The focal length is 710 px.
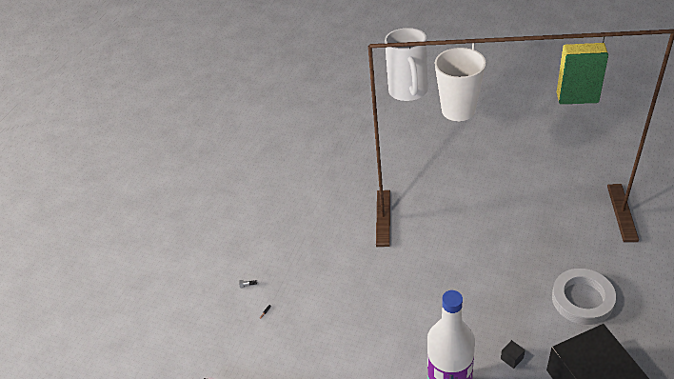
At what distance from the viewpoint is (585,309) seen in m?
1.341

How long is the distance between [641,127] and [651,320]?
554 millimetres

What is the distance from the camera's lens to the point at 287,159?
1744 millimetres

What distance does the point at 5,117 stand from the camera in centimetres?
197.4

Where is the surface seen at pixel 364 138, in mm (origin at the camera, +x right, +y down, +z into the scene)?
(68, -127, 1770)

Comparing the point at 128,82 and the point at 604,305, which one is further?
the point at 128,82

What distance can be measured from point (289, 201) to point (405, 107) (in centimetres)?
42.1

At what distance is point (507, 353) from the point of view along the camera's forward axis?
1288 millimetres

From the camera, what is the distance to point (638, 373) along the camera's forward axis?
1.181 metres

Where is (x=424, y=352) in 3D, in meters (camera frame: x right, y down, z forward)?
(0.164, 0.308, 1.340)

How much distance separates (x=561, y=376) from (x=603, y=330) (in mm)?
109

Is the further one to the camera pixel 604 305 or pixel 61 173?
pixel 61 173

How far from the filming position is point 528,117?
1.764m

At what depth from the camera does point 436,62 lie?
1.225 meters

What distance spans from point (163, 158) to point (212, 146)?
0.127 m

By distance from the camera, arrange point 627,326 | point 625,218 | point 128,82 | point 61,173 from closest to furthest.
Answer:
point 627,326, point 625,218, point 61,173, point 128,82

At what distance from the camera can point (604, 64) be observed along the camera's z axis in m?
1.207

